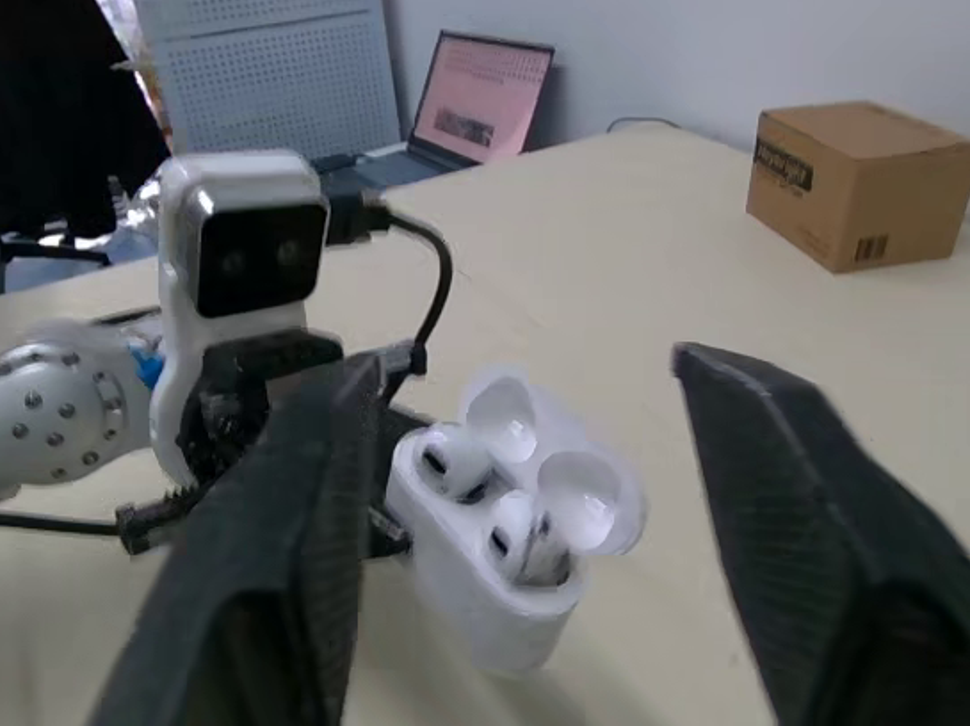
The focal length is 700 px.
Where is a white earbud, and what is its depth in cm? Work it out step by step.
Position in the image: (529, 552)
Edges: (498, 500), (547, 587)
Apparent span = sqrt((547 - 498)^2 + (587 - 500)^2) = 100 px
True span ≈ 1.8 cm
Distance = focal length * true span / apparent span = 700 * 1.8 / 100 = 12.6 cm
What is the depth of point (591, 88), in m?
0.997
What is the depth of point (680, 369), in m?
0.109
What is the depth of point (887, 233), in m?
0.519
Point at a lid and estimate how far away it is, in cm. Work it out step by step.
Position in the image: (584, 484)
Edges: (483, 373), (632, 543)
Apparent span = sqrt((632 - 483)^2 + (543 - 373)^2) = 226 px
True span ≈ 4.9 cm
Distance = focal length * true span / apparent span = 700 * 4.9 / 226 = 15.2 cm
